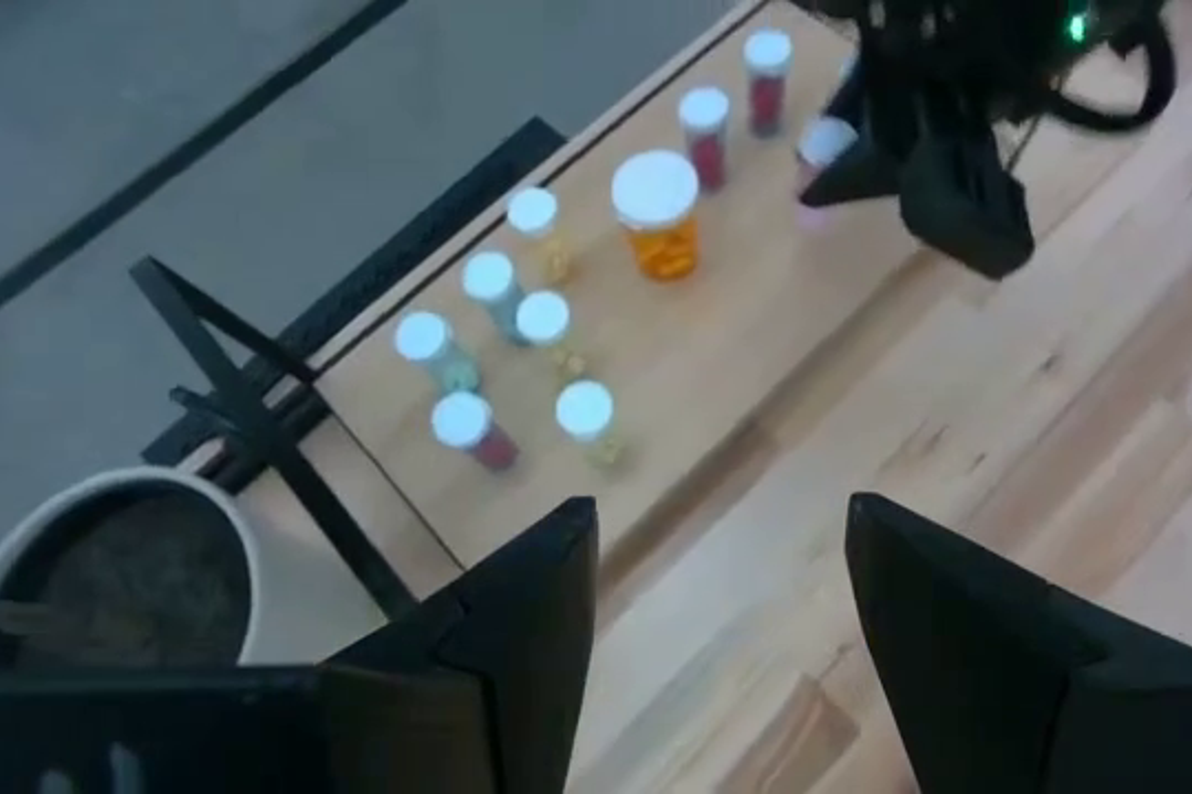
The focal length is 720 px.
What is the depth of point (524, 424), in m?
0.401
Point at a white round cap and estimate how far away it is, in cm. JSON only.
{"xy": [460, 411], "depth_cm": 33.9}
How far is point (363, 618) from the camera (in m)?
0.402
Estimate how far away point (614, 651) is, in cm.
39.8
